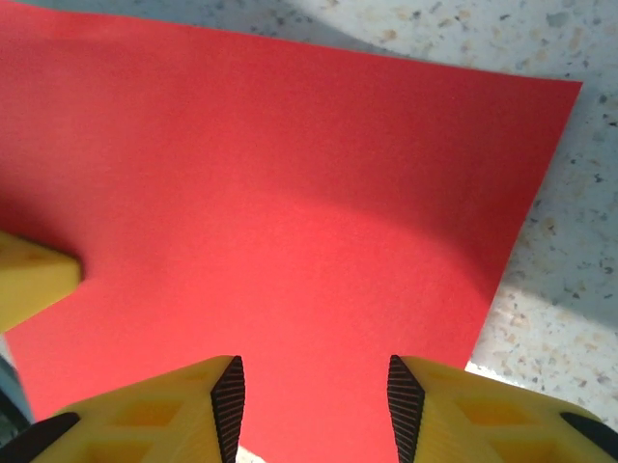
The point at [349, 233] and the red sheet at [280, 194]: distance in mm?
Just about 28 millimetres.

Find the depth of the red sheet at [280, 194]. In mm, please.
134 millimetres, roughly.

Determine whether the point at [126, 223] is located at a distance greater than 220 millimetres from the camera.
no

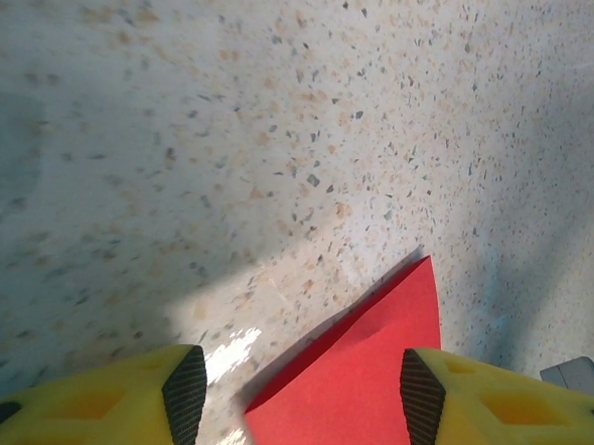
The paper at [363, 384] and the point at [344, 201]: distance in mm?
Just about 70 millimetres.

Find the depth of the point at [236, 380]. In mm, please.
110 millimetres, roughly.

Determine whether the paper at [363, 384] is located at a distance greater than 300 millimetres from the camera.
no

